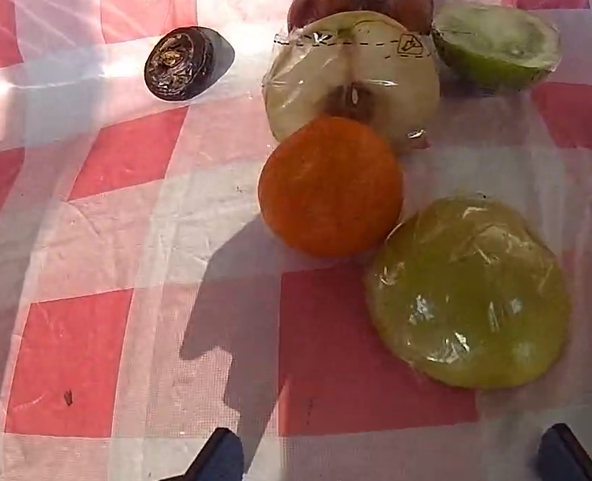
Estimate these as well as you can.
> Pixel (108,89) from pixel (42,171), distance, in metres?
0.06 metres
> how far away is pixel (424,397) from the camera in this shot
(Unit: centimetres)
12 centimetres
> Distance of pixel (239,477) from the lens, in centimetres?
11 centimetres
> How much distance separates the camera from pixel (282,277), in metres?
0.15 metres
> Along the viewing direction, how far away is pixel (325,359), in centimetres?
13 centimetres
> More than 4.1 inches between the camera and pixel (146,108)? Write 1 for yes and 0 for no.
1
